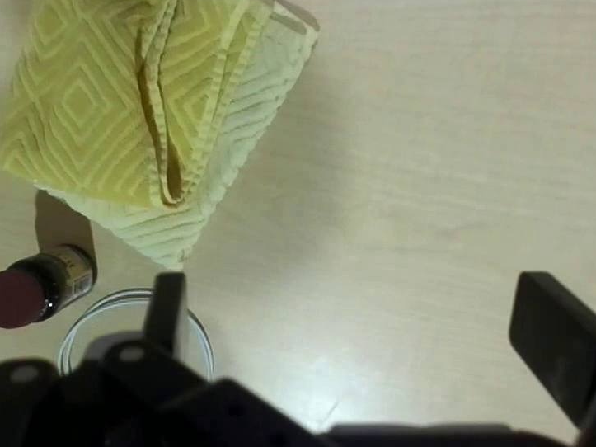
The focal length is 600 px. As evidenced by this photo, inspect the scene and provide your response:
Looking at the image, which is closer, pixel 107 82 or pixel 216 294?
pixel 107 82

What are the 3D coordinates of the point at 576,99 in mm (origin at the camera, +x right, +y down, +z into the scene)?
(186, -83, 431)

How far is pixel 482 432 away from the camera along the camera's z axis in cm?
10.0

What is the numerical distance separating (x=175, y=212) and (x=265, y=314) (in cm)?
10.7

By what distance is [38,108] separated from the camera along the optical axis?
41.8 centimetres

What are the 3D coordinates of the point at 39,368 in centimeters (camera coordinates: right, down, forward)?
(-4.6, 2.6, 10.4)

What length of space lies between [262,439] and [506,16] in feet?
1.339

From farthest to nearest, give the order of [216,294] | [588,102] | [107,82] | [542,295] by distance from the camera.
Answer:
[216,294] → [588,102] → [107,82] → [542,295]

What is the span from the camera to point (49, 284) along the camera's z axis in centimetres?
40.3

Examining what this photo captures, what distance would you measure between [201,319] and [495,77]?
11.00 inches

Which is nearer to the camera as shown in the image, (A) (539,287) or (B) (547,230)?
(A) (539,287)

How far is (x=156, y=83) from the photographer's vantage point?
0.412m

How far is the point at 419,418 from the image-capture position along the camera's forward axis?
1.554 ft

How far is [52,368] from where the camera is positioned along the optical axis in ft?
0.348

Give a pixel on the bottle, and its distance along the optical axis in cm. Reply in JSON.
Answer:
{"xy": [42, 284], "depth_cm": 39.6}

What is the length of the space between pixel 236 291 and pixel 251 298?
12mm

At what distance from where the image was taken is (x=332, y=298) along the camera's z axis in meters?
0.466

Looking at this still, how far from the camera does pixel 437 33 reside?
432 millimetres
